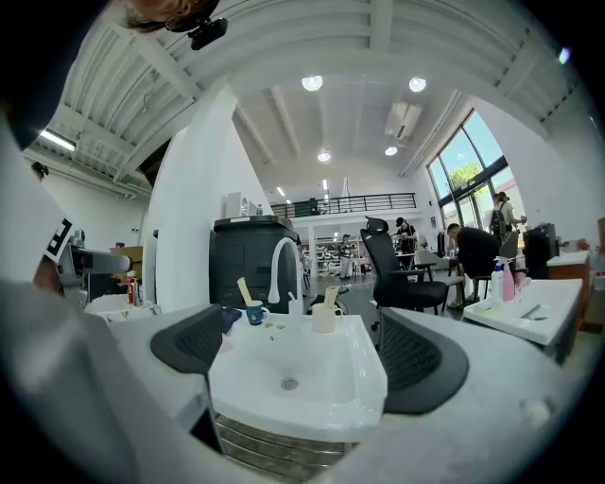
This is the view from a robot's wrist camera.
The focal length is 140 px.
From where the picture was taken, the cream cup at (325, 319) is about forty-six centimetres away.
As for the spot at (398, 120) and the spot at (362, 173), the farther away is the spot at (362, 173).
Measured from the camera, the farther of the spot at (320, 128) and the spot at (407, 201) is the spot at (407, 201).
